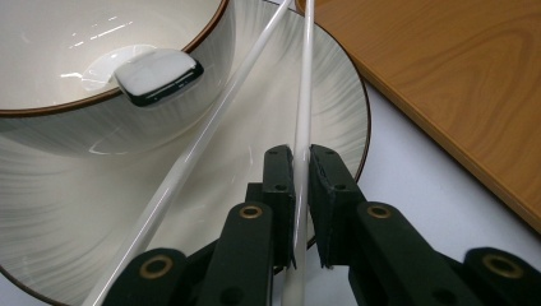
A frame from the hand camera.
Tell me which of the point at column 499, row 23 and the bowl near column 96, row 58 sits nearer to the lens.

the bowl near column 96, row 58

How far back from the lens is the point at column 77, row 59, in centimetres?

13.9 cm

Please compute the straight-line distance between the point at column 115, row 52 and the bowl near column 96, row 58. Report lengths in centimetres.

1.0 cm

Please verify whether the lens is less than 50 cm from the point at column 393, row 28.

yes

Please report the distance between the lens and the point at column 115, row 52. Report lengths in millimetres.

148 mm

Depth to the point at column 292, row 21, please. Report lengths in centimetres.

16.3 cm

